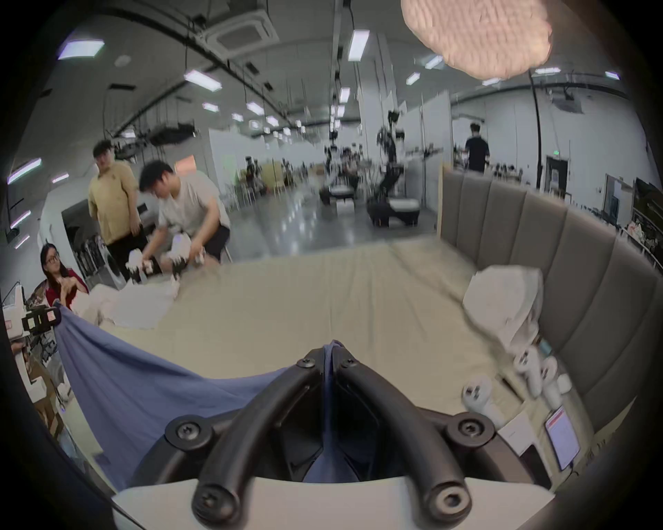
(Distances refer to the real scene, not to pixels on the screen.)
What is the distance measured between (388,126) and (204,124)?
6.600 meters

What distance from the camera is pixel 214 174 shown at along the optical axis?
5.441 metres

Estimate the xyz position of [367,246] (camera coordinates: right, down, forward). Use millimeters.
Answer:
(172, -91, 938)

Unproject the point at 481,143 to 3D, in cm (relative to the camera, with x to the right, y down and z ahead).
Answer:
(283.0, -231.9, 250.6)

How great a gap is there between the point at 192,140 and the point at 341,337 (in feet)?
25.981

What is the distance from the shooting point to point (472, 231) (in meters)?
0.646

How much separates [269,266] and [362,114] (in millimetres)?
5533

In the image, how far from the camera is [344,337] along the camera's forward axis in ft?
1.616

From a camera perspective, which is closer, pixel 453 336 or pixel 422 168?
pixel 453 336

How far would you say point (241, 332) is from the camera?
540 mm

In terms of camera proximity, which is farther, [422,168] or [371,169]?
[371,169]

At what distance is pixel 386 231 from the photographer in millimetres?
2410

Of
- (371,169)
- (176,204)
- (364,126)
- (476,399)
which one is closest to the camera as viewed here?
(476,399)

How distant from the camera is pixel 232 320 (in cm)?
58.9

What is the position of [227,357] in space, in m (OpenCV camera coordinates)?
(-0.289, 0.254, 0.456)

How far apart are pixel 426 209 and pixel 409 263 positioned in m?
2.694

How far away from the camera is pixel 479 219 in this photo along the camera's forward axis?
587 millimetres

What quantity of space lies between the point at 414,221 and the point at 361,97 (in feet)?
14.452

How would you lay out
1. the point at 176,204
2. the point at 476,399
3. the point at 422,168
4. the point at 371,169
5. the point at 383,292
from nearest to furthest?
1. the point at 476,399
2. the point at 383,292
3. the point at 176,204
4. the point at 422,168
5. the point at 371,169

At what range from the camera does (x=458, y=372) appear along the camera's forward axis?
341 mm

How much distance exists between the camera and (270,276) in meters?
0.799

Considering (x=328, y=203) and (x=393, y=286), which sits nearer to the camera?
(x=393, y=286)

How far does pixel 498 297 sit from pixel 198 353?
2.867 ft
